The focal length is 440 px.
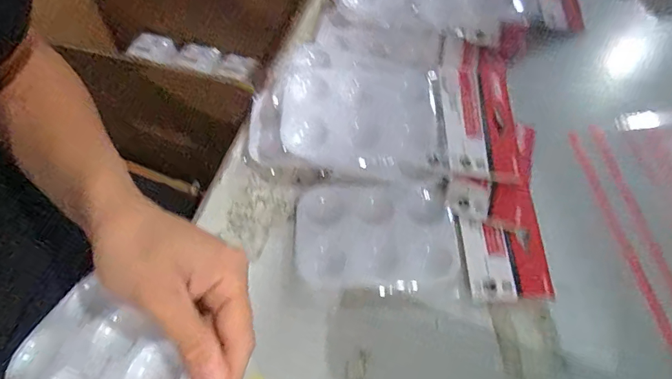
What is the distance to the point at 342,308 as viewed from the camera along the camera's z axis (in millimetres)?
324

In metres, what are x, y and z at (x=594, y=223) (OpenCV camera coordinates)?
(0.230, 0.030, 0.394)

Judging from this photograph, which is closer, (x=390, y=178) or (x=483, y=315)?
(x=483, y=315)

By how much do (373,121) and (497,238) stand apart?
0.440 feet

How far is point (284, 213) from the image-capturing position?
36.5cm

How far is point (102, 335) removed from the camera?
0.250 m

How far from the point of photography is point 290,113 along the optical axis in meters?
0.354

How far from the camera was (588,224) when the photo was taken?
39.4cm

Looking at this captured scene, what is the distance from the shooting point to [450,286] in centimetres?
33.1

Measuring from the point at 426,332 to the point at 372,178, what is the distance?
4.93 inches

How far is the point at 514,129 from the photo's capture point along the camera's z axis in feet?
1.243

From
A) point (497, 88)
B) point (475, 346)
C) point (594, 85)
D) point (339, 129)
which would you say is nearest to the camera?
point (475, 346)

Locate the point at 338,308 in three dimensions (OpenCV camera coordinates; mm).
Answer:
(2, 88, 324)

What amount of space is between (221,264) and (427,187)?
0.192 meters

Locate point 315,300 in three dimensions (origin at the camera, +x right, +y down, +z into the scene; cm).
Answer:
(-1.6, 8.3, 32.7)

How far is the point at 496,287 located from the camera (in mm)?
327

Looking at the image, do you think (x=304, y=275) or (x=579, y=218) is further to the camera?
(x=579, y=218)

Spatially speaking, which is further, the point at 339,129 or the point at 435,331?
the point at 339,129

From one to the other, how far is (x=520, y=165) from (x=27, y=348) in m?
0.372

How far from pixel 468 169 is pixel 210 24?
1.773 ft

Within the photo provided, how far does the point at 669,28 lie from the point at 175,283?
0.665m

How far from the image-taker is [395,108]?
1.202 ft

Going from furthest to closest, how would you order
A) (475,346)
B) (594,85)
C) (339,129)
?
(594,85)
(339,129)
(475,346)
